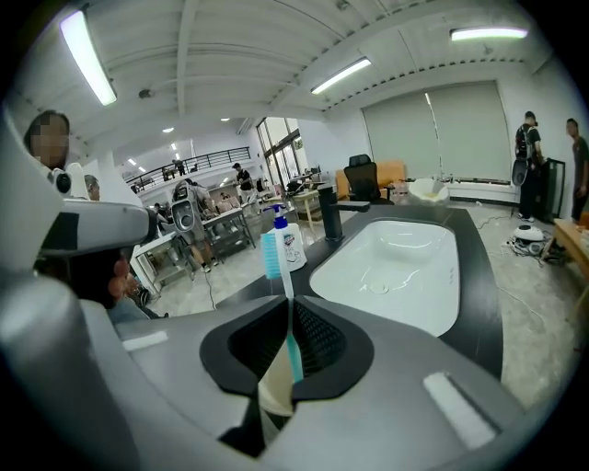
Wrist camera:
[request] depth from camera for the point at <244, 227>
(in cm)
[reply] 303.3
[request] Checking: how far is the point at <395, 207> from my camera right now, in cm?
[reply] 58.7
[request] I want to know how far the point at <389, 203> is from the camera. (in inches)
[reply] 64.1
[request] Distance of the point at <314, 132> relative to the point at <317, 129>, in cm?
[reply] 20.1
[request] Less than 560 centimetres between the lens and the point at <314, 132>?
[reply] Yes.
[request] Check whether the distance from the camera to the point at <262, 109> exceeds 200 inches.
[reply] No.
